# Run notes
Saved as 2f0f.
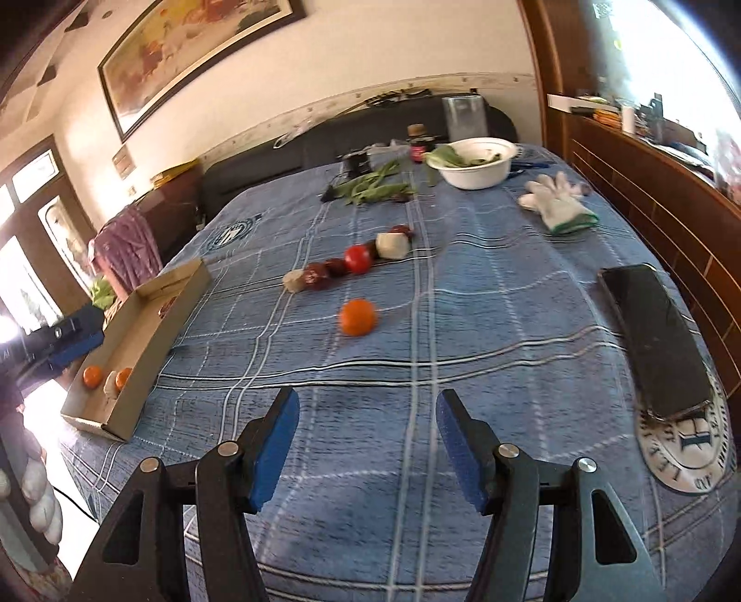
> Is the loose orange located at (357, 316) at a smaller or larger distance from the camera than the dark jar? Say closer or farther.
closer
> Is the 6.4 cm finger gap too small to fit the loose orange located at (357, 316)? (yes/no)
No.
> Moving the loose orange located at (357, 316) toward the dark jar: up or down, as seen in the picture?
up
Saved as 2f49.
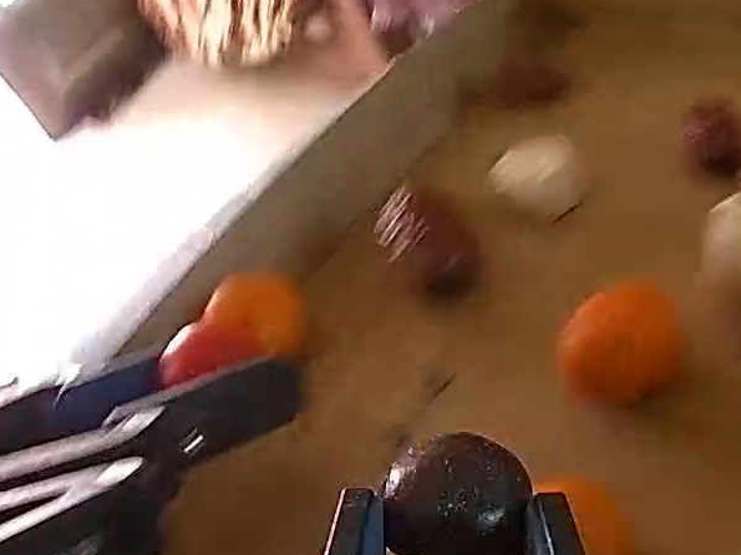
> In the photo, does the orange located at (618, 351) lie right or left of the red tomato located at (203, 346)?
right
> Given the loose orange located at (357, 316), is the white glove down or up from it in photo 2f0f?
up
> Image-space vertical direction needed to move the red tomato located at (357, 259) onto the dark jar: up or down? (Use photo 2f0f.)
up
